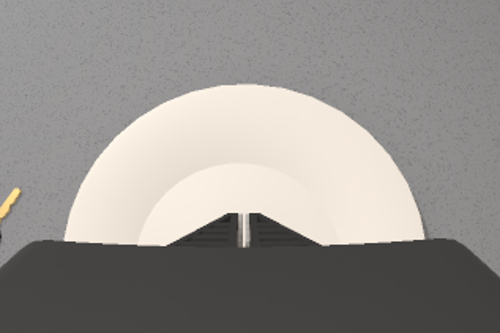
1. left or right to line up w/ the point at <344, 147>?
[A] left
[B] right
B
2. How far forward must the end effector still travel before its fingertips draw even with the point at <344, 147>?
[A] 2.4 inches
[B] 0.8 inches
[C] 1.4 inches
C
